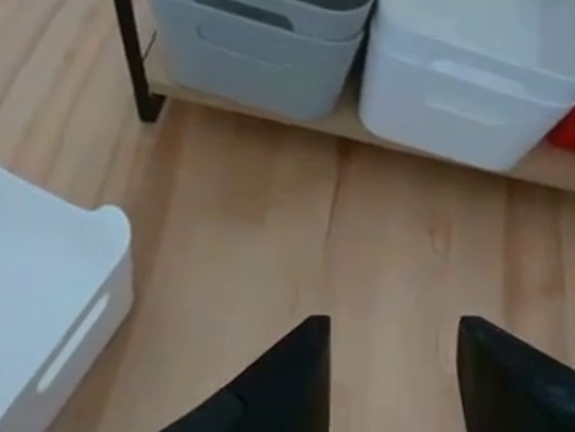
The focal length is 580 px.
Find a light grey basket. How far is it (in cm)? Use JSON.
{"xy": [234, 57], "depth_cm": 35.3}
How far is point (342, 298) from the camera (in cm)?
39.6
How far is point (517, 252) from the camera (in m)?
0.441
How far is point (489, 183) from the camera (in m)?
0.467
